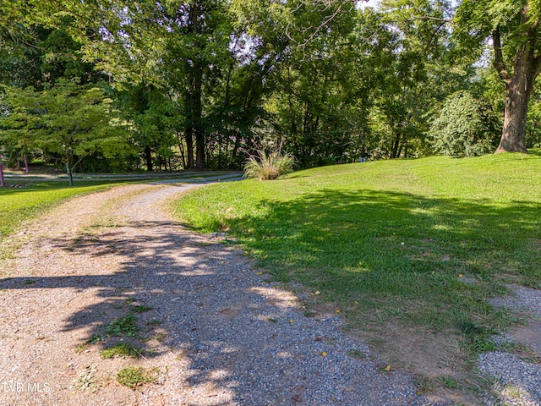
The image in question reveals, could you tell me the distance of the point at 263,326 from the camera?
2.80m

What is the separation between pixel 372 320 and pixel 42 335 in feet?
9.18

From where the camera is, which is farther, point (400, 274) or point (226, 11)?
point (226, 11)

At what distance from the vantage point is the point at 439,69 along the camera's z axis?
24.0m

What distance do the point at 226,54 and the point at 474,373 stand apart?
17507 millimetres

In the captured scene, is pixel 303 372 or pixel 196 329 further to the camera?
pixel 196 329

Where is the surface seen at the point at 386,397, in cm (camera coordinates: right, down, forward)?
(72, 120, 198)

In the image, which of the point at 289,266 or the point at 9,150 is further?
the point at 9,150

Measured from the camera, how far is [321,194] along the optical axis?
8.03 meters

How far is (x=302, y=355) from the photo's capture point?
2398 mm

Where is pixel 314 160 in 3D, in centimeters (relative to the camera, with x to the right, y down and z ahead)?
(294, -283, 2114)

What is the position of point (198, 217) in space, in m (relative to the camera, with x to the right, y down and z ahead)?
(-1.58, 0.32, 6.96)

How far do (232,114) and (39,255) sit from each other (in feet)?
57.1

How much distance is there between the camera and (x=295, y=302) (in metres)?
3.21

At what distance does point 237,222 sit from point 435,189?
16.7 feet

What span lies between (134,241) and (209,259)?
164cm

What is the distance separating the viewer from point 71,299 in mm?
3311

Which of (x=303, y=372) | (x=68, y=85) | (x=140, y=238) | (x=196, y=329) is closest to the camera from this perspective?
(x=303, y=372)

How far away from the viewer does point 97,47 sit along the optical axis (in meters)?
7.51

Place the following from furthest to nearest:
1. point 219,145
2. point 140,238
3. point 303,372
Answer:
point 219,145, point 140,238, point 303,372

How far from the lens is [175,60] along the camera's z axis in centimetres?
1700

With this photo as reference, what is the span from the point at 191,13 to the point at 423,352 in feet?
71.4

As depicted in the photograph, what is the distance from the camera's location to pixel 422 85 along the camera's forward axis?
2467 cm
